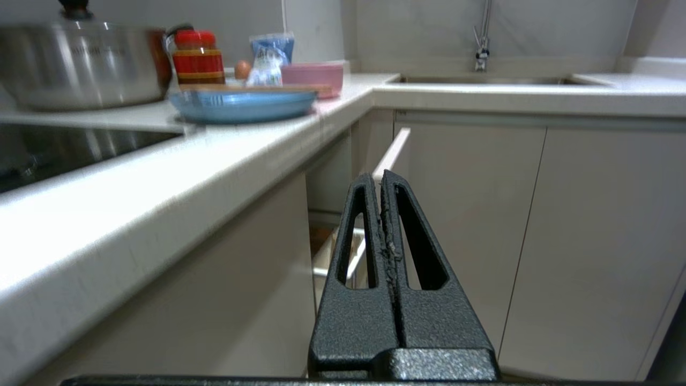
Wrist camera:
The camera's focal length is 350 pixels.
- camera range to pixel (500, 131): 29 in.
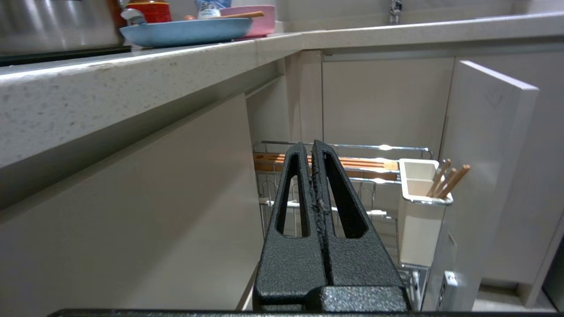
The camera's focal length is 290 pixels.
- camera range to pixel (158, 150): 11 in.
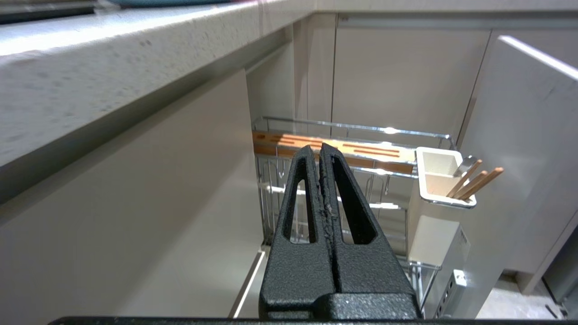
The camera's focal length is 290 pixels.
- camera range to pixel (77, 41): 6 in.
